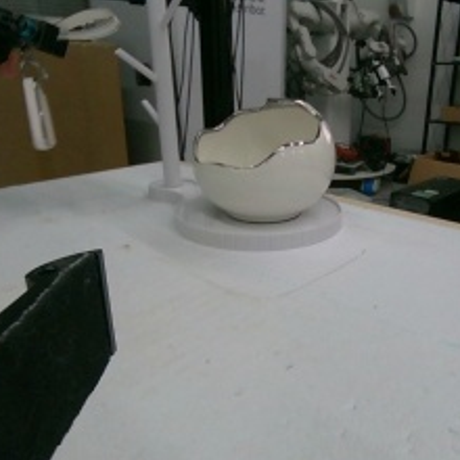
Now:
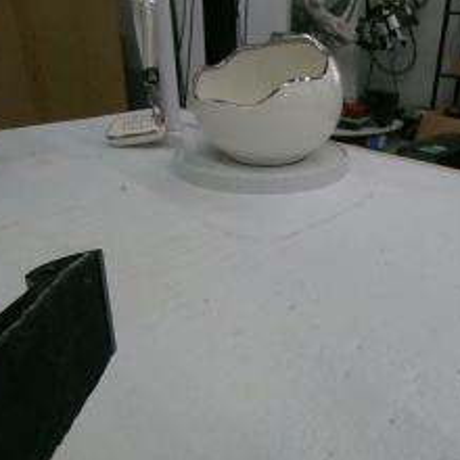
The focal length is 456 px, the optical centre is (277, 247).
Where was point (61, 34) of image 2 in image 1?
[65, 90]
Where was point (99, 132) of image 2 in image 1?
[102, 189]
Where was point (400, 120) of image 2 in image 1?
[393, 164]
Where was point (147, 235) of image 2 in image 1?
[150, 294]
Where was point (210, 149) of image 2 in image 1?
[209, 207]
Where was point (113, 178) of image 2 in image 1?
[117, 236]
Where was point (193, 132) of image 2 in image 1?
[193, 189]
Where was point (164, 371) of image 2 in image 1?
[168, 434]
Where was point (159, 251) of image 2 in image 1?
[162, 311]
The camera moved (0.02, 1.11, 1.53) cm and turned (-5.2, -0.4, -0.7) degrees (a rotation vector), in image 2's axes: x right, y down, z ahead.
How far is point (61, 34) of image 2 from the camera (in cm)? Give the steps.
Match in image 1: (65, 90)
Lens distortion: small
Corrected for the turn = (65, 90) rotated by (5.2, 0.4, 0.7) degrees = (63, 40)
Shift in y = 40 − 34 = 6 px, too small to triangulate
Depth ≈ 135.2 cm
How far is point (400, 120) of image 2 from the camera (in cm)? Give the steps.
Match in image 1: (393, 164)
Lens distortion: small
Corrected for the turn = (393, 164) rotated by (5.2, 0.4, 0.7) degrees = (400, 122)
Shift in y = 122 − 120 = 2 px, too small to triangulate
Depth ≈ 300.4 cm
